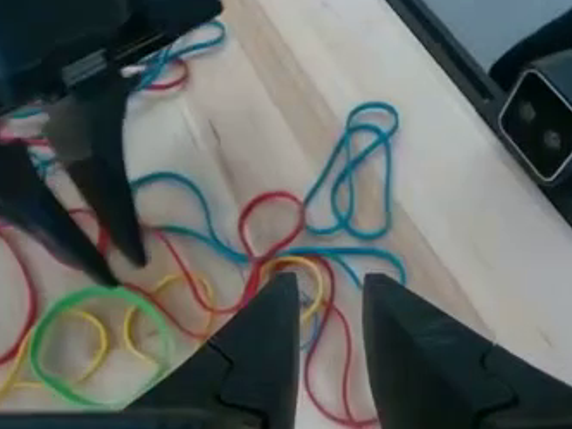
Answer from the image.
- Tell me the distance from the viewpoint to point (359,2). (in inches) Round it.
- 14in.
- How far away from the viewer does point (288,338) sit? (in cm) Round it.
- 8cm.
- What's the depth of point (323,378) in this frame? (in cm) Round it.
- 24cm.
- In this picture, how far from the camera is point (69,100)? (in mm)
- 204mm.
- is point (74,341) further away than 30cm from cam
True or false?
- False.
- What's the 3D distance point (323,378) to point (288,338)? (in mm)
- 170mm.
